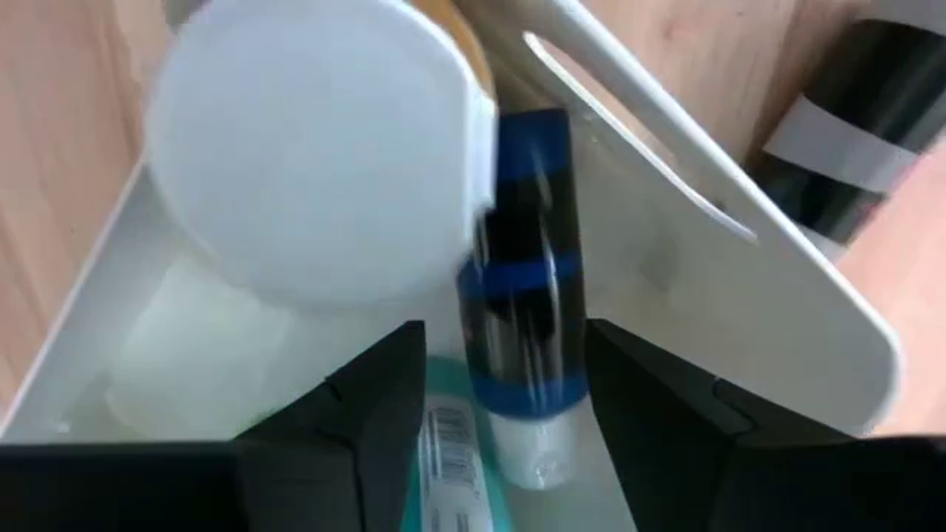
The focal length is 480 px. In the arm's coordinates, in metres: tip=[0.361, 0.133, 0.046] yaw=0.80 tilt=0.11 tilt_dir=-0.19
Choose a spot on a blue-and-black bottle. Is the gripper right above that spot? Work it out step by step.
Blue-and-black bottle: at (518, 340)
Spot straight below the gripper: (513, 326)
Error right in the image ≈ 0.001 m
Error up in the image ≈ -0.004 m
Image right, in the arm's axes = (cos(yaw), sin(yaw)) = (cos(0.80), sin(0.80)) = (0.697, 0.717)
Image up, in the arm's axes = (-sin(yaw), cos(yaw)) = (-0.717, 0.697)
Move = error right × image right + error up × image up = 0.001 × (0.697, 0.717) + (-0.004) × (-0.717, 0.697) = (0.004, -0.002) m
New position = tip + move = (0.361, 0.133) + (0.004, -0.002) = (0.365, 0.131) m
Distance to move = √(0.004² + (-0.002)²) = 0.004 m
Lined up (within 0.02 m)? 0.004 < 0.02, so yes
